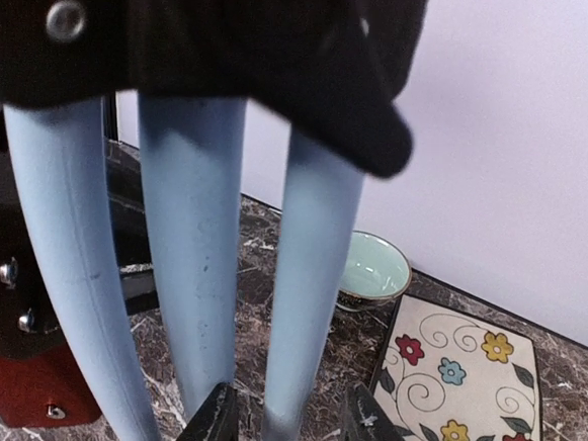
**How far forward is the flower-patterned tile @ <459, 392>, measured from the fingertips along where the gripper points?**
Around 142 millimeters to go.

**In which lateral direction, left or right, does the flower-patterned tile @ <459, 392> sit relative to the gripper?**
I'm going with right.

